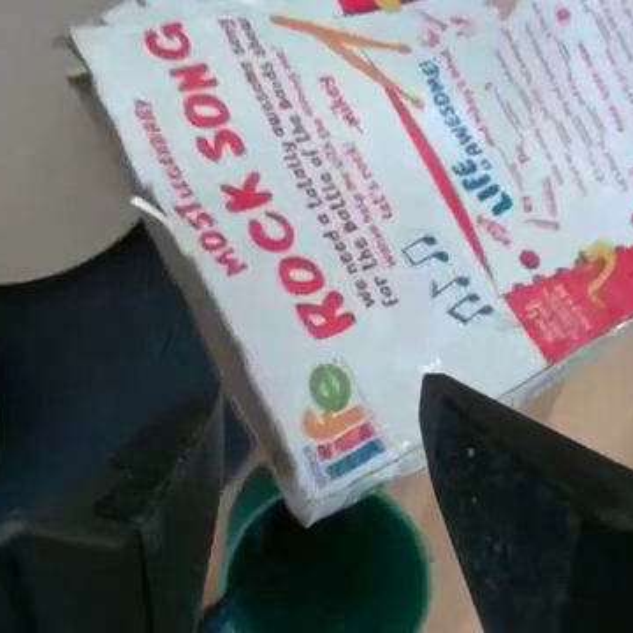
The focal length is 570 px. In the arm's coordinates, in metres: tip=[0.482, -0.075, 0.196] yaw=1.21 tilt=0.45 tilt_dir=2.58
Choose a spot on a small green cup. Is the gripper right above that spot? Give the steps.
Small green cup: at (333, 577)
Going straight down, the gripper lands at: (270, 392)
Error right in the picture: about 0.039 m
Error up in the picture: about -0.088 m
Picture right, in the arm's axes = (cos(yaw), sin(yaw)) = (cos(1.21), sin(1.21)) = (0.353, 0.936)
Picture up, in the arm's axes = (-sin(yaw), cos(yaw)) = (-0.936, 0.353)
Move = error right * picture right + error up * picture up = 0.039 * (0.353, 0.936) + (-0.088) * (-0.936, 0.353) = (0.096, 0.005) m
Goal = tip + move = (0.482, -0.075) + (0.096, 0.005) = (0.578, -0.070) m
Distance to move = sqrt(0.096^2 + 0.005^2) = 0.096 m
Lined up (within 0.02 m)? 0.096 >= 0.02, so no
